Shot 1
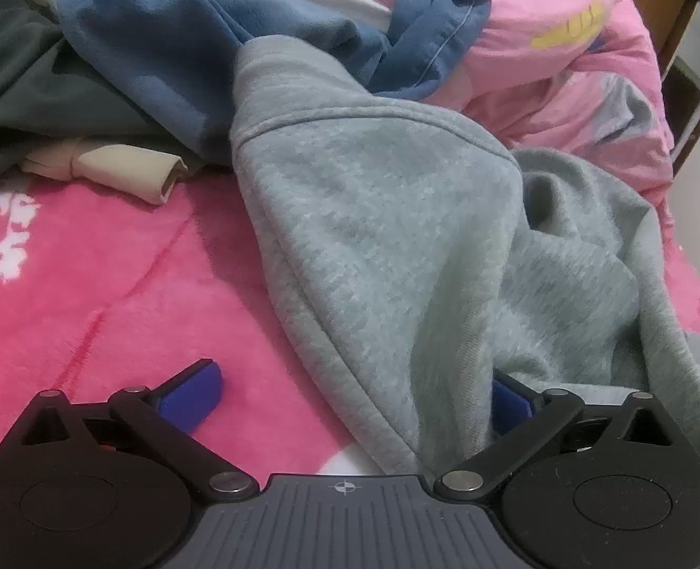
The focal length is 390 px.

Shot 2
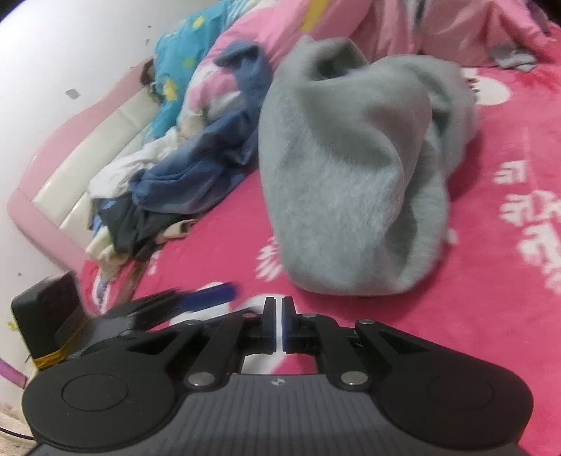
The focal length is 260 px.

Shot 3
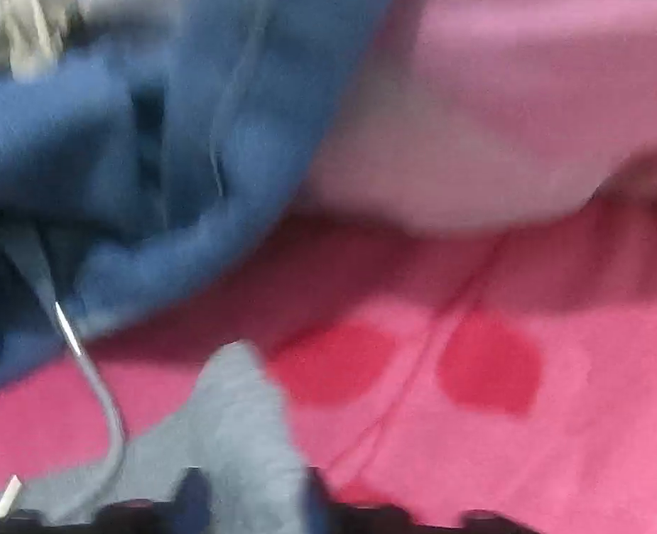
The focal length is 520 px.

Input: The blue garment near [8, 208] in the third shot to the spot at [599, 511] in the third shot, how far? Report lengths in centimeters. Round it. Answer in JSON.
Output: {"result_cm": 26}
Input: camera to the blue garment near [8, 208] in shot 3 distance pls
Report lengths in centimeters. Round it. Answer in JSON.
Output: {"result_cm": 19}
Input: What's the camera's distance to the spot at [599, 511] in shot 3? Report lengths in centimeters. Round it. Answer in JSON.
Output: {"result_cm": 16}
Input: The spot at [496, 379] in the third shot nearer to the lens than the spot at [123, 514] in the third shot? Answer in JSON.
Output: {"result": false}
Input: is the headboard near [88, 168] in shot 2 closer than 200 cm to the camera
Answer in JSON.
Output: {"result": true}
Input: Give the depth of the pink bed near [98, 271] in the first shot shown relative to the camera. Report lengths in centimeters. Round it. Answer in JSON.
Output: {"result_cm": 15}
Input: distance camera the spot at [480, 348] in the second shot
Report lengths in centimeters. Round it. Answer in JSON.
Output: {"result_cm": 12}
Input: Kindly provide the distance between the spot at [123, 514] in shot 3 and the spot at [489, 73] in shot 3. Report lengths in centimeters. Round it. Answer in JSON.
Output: {"result_cm": 14}
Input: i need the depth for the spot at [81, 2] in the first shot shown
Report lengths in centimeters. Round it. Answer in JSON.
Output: {"result_cm": 13}
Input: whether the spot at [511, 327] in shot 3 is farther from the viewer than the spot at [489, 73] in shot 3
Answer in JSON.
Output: {"result": true}
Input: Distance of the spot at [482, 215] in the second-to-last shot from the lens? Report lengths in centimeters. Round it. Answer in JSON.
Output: {"result_cm": 18}
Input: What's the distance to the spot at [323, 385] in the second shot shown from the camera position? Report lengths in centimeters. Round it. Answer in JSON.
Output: {"result_cm": 6}
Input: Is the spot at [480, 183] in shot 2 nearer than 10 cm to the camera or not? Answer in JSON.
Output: {"result": false}
